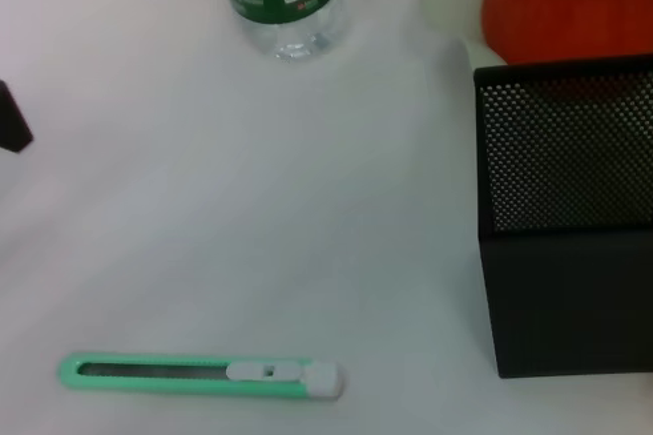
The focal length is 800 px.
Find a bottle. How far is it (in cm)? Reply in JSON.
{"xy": [291, 9], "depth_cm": 41.4}
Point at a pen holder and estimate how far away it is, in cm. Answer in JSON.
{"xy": [599, 216], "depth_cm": 34.6}
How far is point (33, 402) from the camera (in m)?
0.361
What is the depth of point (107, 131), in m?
0.437
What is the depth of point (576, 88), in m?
0.284
